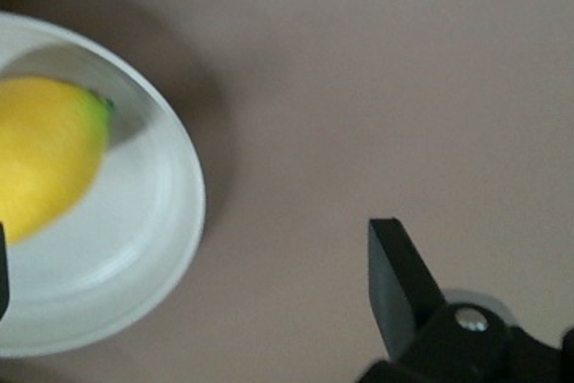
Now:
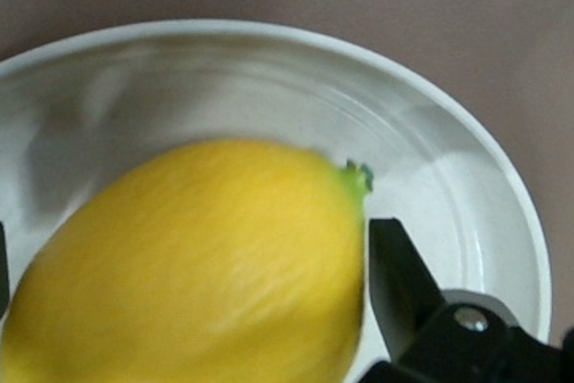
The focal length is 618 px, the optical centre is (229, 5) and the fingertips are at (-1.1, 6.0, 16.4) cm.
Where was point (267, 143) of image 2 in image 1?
[62, 82]
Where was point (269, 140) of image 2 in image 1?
[67, 80]
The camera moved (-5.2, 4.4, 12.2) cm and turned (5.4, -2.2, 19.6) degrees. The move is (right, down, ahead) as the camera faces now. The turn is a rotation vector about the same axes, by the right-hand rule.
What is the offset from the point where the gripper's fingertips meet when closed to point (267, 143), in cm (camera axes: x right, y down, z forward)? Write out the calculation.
Same point in image 1: (62, 82)
Lens distortion: small
Without the rotation = (62, 82) rotated by (-5.4, 2.2, -19.6) degrees = (129, 189)
Shift in x = 129 - 267 = -138 px
Pixels from centre = 129 - 229 = -100 px
Depth = (focal length · move right - pixels from centre · move ahead) / shift = (618 · (-5.2) - (-100) · 12.2) / (-138) = (-3213.6 - (-1220)) / (-138) = -1993.6 / (-138) = 14.4 cm
Right of the camera = (x - centre x) · depth / focal length = (267 - 229) · 14.4 / 618 = 0.9 cm
Down from the camera = (y - centre y) · depth / focal length = (143 - 5) · 14.4 / 618 = 3.2 cm
From the fingertips = (right, down, depth) - fingertips = (0.9, 3.2, 14.4) - (-1.1, 6.0, 16.4) = (2.0, -2.8, -2.0) cm
Between the fingers? no
